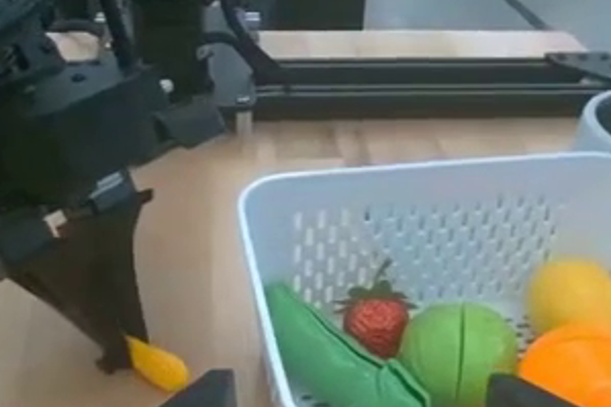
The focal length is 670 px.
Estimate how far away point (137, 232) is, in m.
0.404
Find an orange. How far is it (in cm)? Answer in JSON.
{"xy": [581, 363], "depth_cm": 26.6}
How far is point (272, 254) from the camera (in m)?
0.306
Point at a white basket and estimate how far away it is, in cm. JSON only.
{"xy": [468, 219], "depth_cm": 32.5}
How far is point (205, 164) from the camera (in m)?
0.467
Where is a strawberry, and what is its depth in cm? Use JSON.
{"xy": [377, 307], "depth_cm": 30.9}
